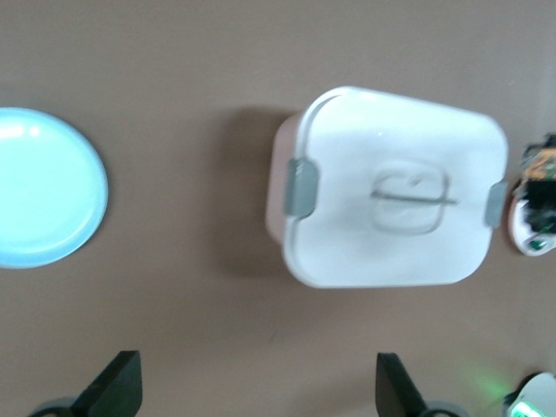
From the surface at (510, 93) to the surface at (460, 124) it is 32.1 cm.
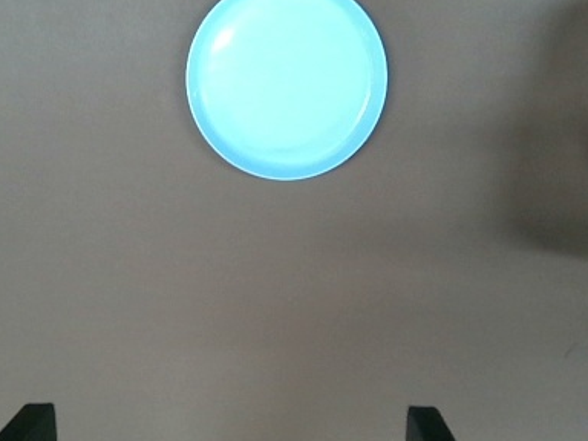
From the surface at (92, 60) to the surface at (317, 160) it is 23.5 cm.
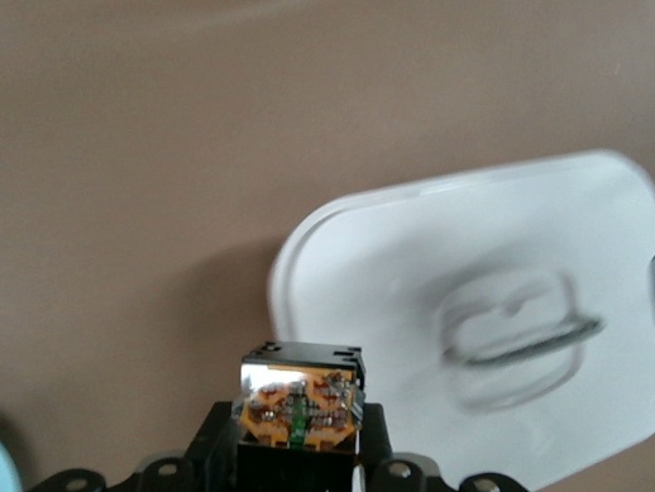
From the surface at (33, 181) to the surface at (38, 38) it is 11.2 cm.
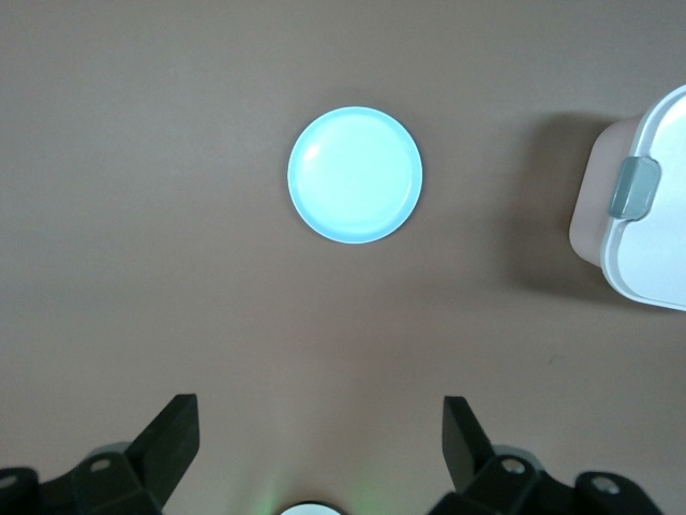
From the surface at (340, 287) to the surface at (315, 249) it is 6.8 cm.
